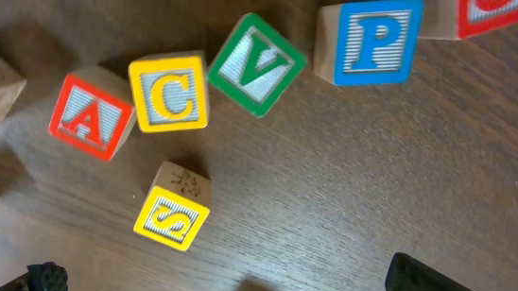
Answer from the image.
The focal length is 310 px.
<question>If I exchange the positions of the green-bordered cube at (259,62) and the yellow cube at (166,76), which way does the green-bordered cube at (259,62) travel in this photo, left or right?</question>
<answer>left</answer>
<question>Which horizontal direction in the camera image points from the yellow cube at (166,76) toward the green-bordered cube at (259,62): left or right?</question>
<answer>right</answer>
